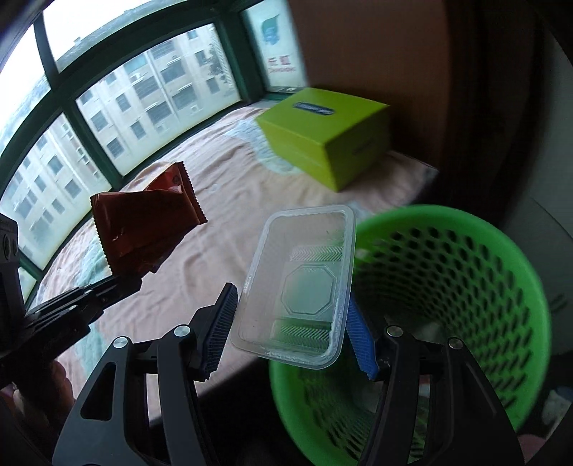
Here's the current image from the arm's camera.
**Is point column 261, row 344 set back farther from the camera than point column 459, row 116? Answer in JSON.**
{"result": false}

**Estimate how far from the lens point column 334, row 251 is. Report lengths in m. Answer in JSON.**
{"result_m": 0.129}

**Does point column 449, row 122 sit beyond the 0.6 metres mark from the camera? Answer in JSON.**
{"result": false}

